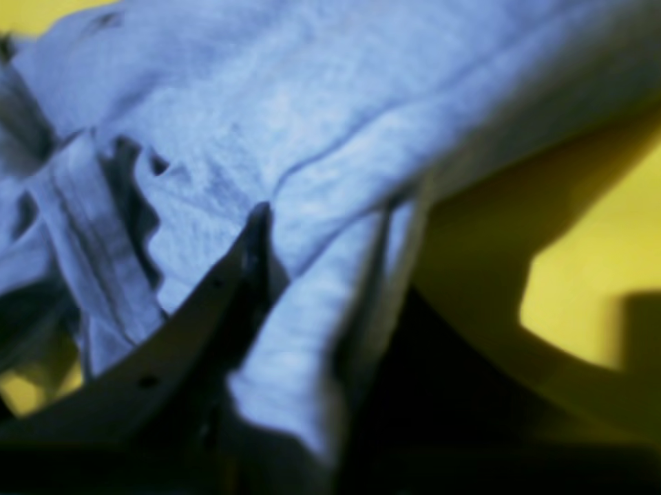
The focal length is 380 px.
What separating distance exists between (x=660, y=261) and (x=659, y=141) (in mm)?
27

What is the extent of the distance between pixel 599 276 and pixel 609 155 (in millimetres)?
28

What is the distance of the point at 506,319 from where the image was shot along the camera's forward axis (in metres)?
0.101

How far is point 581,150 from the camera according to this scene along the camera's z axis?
0.304ft

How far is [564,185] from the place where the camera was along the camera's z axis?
9.6cm

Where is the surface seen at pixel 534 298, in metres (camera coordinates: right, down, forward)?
(0.051, 0.013, 0.098)

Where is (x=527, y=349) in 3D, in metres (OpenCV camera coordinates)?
(0.049, 0.026, 0.098)

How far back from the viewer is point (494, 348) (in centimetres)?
10.2

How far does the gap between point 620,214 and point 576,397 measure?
44mm

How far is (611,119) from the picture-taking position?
0.089 meters

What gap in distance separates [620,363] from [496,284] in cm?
3.0

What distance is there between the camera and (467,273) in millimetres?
105

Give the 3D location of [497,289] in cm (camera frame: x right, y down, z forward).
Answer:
(4.3, 1.1, 10.2)

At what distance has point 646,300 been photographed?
8.9 cm

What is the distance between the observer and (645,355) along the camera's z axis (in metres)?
0.088

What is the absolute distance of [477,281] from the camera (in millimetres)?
104

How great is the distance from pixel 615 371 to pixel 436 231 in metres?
0.052

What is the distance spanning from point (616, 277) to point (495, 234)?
0.089 feet
